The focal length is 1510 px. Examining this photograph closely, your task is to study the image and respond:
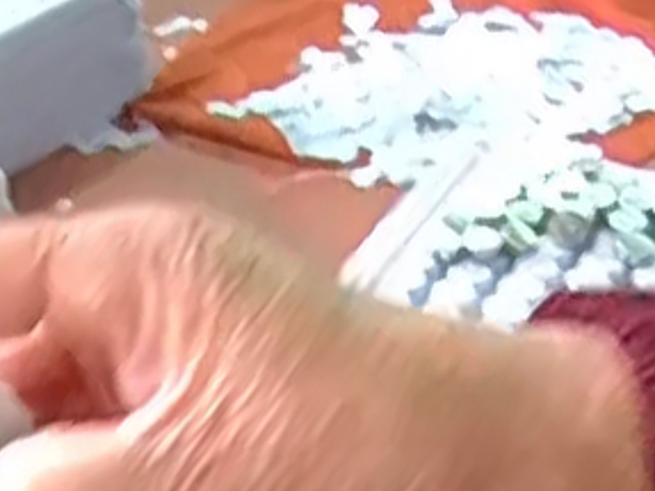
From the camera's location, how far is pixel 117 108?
55.7 cm

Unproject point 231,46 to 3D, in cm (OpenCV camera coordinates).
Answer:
(-3.8, -8.0, 60.3)

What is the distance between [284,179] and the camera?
1.715 ft

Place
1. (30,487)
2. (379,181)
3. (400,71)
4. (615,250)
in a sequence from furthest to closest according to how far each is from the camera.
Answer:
(400,71)
(379,181)
(615,250)
(30,487)

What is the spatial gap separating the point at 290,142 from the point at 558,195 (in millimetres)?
112

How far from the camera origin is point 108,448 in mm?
260

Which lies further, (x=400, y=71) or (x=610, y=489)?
(x=400, y=71)

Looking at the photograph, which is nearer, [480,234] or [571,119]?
[480,234]

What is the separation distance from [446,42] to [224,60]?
8.9 cm

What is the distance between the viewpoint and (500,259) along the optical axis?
0.45m

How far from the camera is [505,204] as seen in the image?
471 mm

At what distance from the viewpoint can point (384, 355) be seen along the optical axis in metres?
0.27

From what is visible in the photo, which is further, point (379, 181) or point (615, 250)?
point (379, 181)

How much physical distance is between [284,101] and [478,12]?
0.381 feet

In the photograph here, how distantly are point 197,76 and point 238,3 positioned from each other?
0.08 metres

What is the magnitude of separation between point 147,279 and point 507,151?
25.8cm

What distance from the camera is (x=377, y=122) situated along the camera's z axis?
21.66 inches

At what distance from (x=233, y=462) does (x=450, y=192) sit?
0.773 feet

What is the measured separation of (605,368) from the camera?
27.4 centimetres

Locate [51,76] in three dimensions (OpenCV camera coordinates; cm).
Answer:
(-9.8, -6.0, 53.0)

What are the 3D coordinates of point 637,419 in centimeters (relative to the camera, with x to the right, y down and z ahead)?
(5.4, 3.0, 26.6)

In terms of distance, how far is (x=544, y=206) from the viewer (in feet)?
1.54

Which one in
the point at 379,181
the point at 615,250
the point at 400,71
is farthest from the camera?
the point at 400,71
